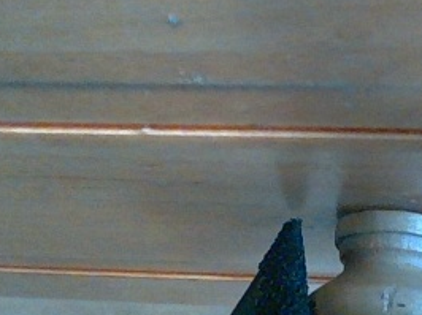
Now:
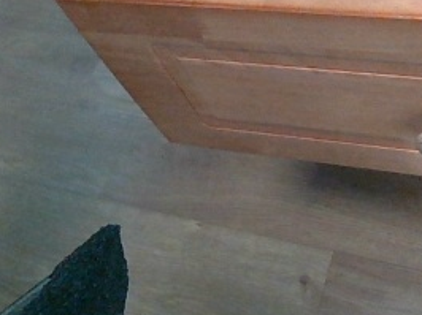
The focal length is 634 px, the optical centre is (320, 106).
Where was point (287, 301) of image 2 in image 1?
out of view
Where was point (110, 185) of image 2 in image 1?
out of view
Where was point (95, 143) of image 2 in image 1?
out of view
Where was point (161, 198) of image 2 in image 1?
out of view
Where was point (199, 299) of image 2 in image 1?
out of view
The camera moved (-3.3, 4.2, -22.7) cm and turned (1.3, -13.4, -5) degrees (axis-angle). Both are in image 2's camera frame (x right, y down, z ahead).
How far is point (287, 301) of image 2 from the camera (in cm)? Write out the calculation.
Match in image 1: out of view, so can't triangulate
Depth ≈ 61.5 cm
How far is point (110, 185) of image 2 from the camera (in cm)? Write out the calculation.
Match in image 1: out of view, so can't triangulate
Depth ≈ 73.2 cm
